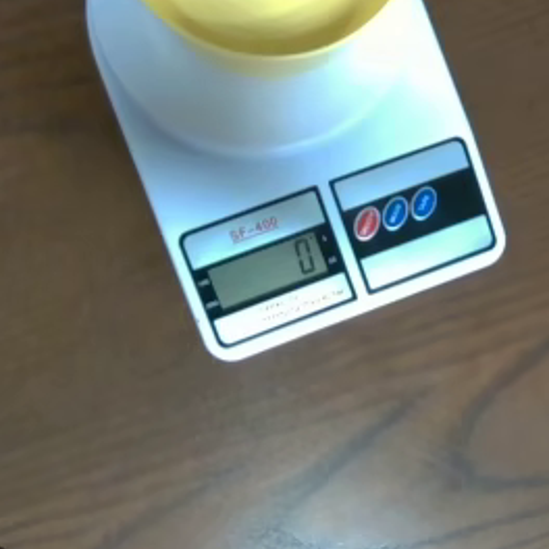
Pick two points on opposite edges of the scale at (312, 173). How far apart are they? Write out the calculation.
Physical size ≈ 15.0 cm
Edges: (141, 182), (445, 68)
Size in the image = √((445 − 141)² + (182 − 68)²) = 325 px
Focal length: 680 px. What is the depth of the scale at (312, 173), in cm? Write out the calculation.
Depth = focal length × physical size / size in the image = 680 × 15.0 / 325 = 31.4 cm
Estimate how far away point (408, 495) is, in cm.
33.2
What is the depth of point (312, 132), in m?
0.30
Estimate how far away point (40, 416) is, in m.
0.32
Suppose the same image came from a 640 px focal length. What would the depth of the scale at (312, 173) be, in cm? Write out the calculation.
Depth = focal length × physical size / size in the image = 640 × 15.0 / 325 = 29.5 cm
